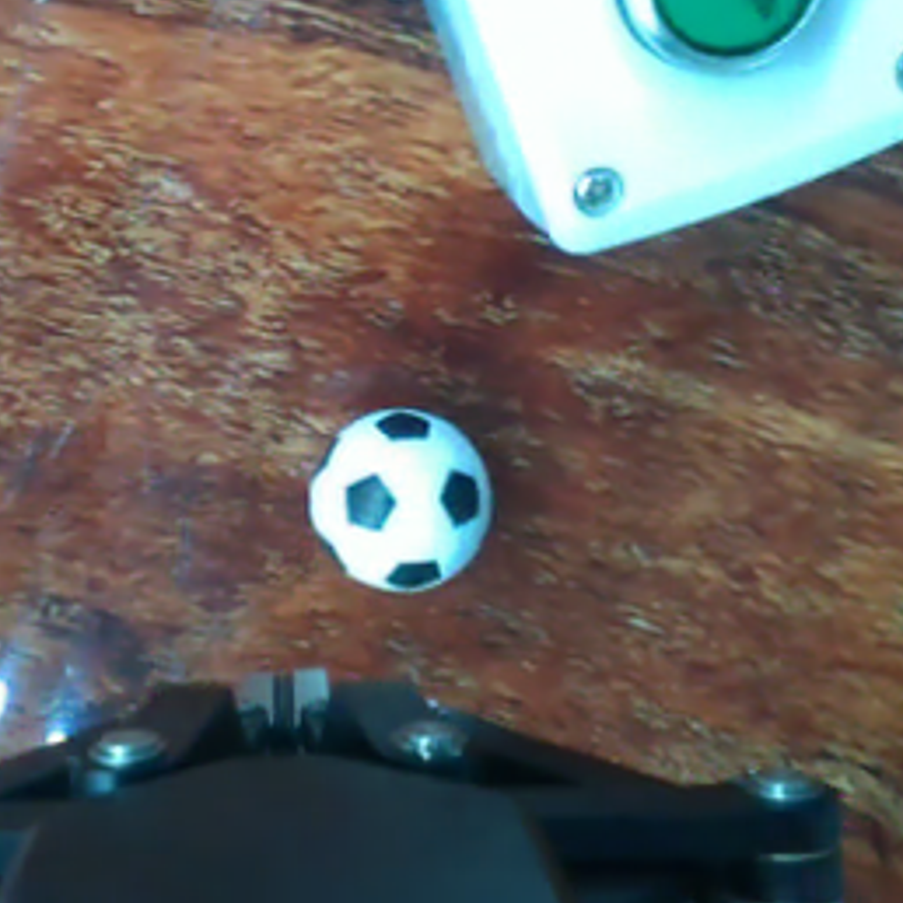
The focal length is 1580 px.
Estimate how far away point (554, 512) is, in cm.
33.5
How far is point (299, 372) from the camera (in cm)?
32.5
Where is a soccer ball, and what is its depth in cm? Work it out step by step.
Pixel: (404, 488)
Edges: (362, 582), (442, 423)
Apparent span = √((442 - 362)² + (582 - 423)²) = 178 px
Physical span ≈ 3.6 cm
Distance from the camera = focal length · physical span / apparent span = 1580 · 3.6 / 178 = 32.0 cm
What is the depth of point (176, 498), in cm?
33.0
